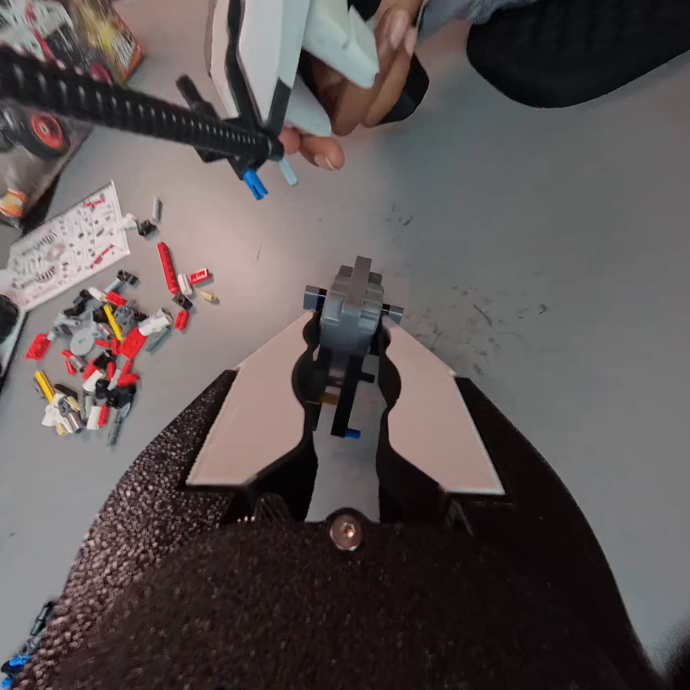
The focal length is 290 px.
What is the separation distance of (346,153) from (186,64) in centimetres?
26.4

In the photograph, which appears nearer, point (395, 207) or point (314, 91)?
point (314, 91)

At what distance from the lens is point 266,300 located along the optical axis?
21.4 centimetres

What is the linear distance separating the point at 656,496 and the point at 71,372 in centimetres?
37.8

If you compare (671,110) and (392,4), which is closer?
(392,4)

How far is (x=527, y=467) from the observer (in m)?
0.067

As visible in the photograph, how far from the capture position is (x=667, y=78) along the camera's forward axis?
188 millimetres

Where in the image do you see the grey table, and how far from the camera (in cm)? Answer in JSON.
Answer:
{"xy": [523, 261], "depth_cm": 17.6}

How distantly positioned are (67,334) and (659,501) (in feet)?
1.318

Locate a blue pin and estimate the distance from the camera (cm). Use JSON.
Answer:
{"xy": [254, 183], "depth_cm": 9.8}

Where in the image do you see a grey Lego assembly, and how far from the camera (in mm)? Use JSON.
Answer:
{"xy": [353, 309], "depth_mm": 116}

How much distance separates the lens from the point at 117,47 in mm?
332

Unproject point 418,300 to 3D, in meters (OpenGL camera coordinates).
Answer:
(0.047, 0.029, -0.186)

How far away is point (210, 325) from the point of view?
219 millimetres

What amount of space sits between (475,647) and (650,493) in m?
0.153

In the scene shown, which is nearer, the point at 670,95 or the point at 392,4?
the point at 392,4

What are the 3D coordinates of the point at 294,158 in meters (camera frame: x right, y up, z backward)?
(-0.043, 0.160, -0.249)

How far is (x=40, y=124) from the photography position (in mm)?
301

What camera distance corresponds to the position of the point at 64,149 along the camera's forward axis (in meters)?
0.322

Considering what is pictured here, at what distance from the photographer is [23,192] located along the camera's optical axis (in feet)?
1.003
